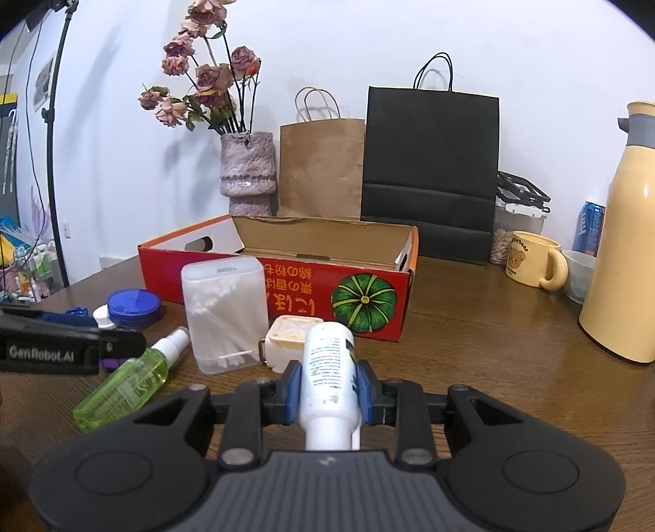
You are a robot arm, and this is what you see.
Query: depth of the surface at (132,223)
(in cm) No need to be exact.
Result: The depth is 94 cm.
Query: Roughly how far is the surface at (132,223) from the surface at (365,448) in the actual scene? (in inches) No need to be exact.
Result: ~45 in
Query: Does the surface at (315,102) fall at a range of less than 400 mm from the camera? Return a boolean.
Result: false
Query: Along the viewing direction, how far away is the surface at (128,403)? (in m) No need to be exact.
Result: Close to 0.16 m.
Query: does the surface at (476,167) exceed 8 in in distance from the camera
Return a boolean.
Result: true
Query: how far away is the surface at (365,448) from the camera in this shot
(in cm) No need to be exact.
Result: Looks like 16 cm.
